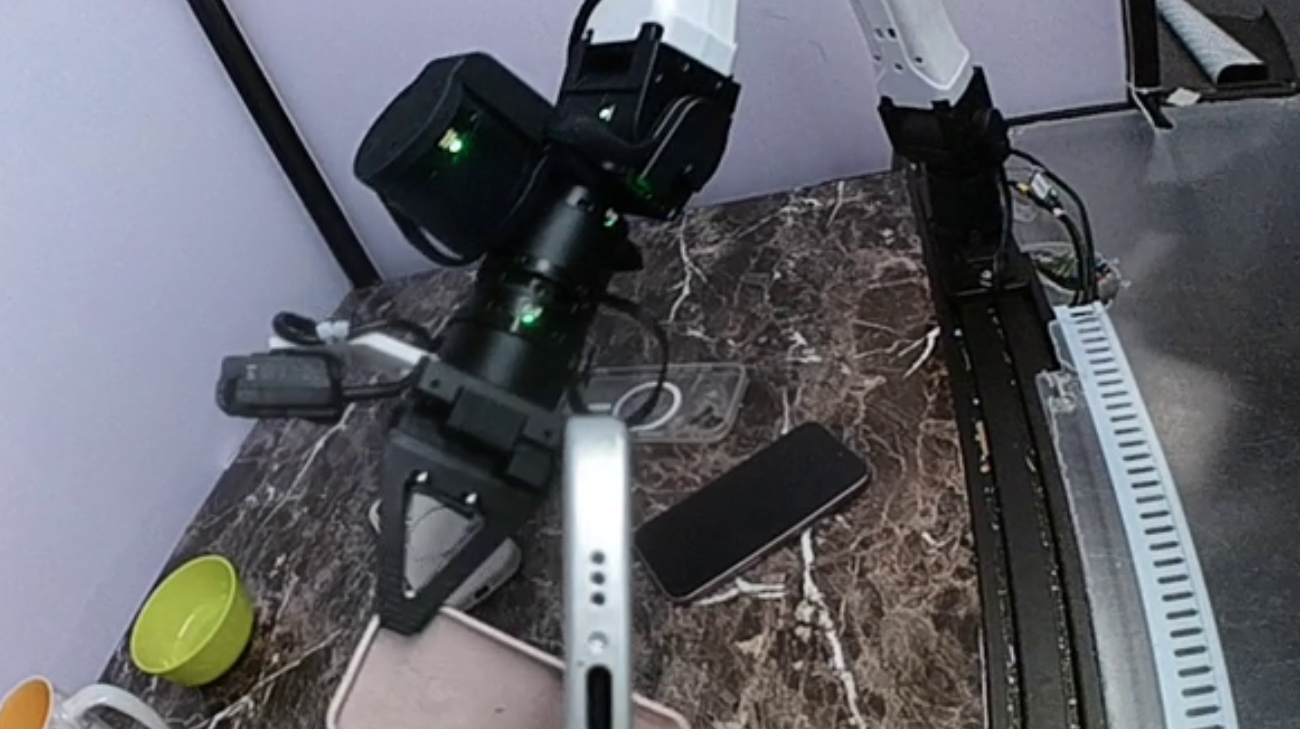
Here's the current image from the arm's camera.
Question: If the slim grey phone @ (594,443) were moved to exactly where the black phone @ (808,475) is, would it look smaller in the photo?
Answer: yes

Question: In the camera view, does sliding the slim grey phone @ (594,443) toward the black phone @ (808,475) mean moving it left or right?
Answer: right

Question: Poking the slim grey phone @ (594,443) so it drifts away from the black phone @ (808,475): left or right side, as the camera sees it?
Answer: right

